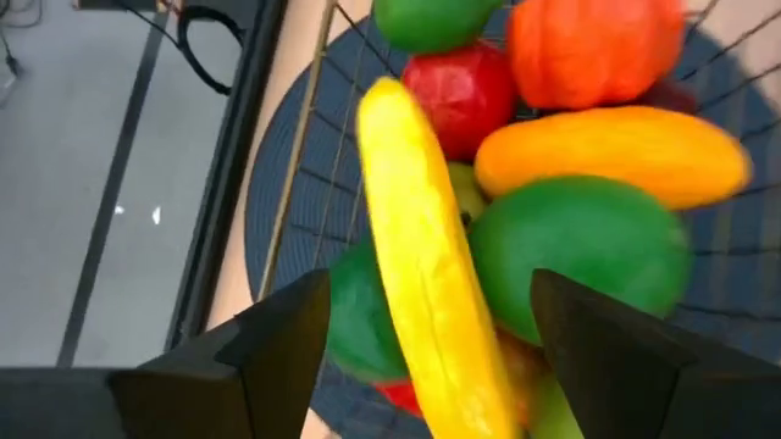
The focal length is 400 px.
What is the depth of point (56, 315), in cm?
143.1
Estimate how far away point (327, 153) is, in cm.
31.4
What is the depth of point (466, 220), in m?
0.189
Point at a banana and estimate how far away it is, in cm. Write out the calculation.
Pixel: (428, 281)
Edge pixels: (382, 277), (469, 252)
Size in the image = √((469 - 382)² + (277 - 252)²) = 91 px
Actual size ≈ 3.3 cm
Distance from the camera = focal length × actual size / size in the image = 400 × 3.3 / 91 = 14.5 cm
